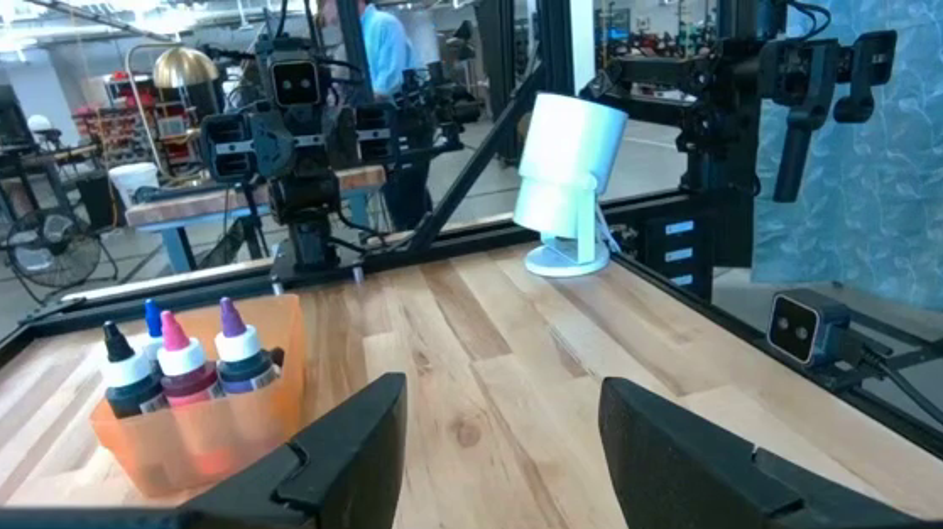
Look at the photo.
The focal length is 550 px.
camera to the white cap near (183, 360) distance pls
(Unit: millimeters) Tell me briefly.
352 millimeters from the camera.

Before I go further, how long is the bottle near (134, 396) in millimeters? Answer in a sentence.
That's around 62 millimeters.

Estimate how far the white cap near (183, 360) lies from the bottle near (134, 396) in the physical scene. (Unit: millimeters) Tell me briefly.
Best guess: 39 millimeters.

